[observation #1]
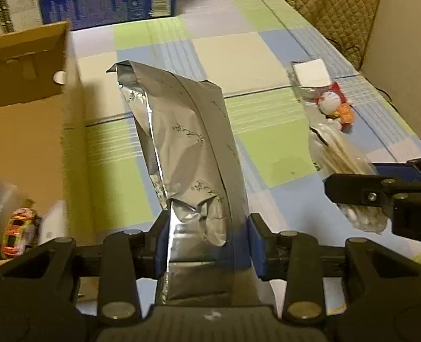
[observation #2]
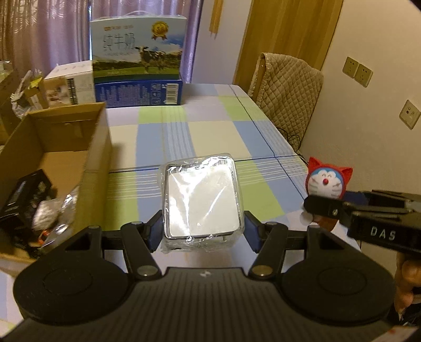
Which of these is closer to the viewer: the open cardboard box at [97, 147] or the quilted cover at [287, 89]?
the open cardboard box
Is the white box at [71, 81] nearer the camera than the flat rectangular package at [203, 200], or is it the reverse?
the flat rectangular package
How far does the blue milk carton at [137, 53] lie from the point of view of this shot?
roughly 0.467 m
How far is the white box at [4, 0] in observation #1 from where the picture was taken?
roughly 0.455 m
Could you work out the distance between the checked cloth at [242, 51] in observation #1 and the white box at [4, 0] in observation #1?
roughly 0.489 m
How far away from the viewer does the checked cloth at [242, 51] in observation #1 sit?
roughly 0.568 m
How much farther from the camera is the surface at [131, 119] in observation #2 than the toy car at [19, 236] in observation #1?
0.248 m
